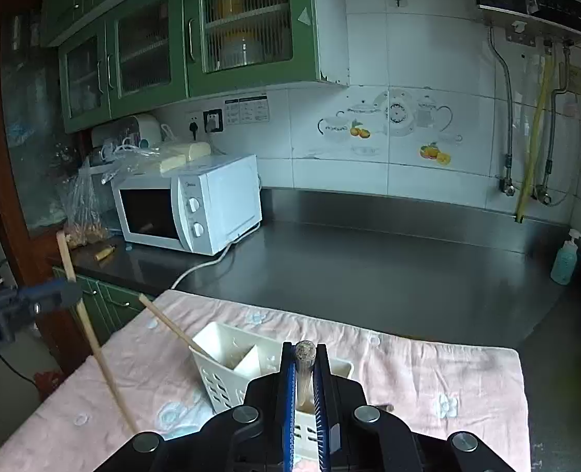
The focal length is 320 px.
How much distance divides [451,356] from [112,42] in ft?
4.183

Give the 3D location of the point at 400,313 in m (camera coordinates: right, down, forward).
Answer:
(0.232, 0.158, 0.627)

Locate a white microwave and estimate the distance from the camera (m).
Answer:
(192, 203), 0.853 m

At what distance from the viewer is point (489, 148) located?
0.810 m

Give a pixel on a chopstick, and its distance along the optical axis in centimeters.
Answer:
[169,323], 33.9 centimeters

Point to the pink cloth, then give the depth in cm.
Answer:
[430, 387], 42.5 cm

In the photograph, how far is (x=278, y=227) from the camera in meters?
1.119

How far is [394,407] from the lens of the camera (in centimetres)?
40.0

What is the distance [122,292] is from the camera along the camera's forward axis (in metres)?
0.886

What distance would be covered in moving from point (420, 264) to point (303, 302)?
355mm

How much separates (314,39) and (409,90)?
38.5 centimetres

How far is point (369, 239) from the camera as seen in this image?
98.2 cm

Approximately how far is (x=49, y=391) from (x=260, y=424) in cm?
173.3

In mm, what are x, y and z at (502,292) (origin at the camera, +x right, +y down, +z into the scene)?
(532, 128, 663)

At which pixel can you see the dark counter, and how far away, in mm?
[379,263], 834 mm

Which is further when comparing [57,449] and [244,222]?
[244,222]

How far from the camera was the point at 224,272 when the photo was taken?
2.731 ft

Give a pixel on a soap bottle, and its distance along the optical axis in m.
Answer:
(565, 260), 0.648 m

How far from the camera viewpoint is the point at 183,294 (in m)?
0.731

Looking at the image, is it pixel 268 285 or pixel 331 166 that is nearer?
pixel 268 285

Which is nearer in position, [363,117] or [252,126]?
[363,117]

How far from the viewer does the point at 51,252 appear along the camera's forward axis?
3.574 feet

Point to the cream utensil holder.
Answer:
(228,367)
